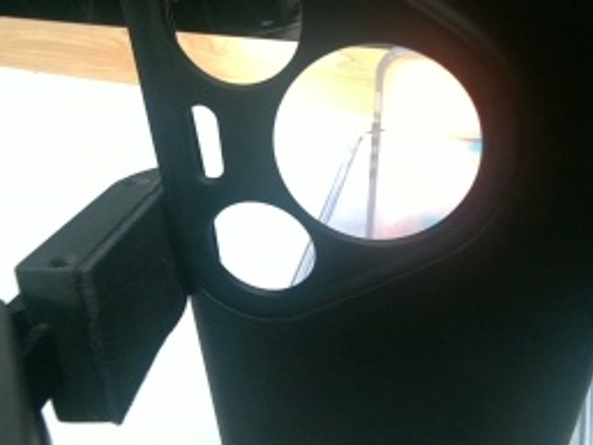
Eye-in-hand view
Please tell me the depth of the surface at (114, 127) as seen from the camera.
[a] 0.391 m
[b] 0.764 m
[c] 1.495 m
a
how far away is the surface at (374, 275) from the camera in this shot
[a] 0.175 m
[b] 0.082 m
b
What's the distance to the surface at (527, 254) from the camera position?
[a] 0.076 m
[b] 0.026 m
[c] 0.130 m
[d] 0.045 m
a
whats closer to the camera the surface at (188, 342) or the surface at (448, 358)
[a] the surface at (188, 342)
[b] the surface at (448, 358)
b
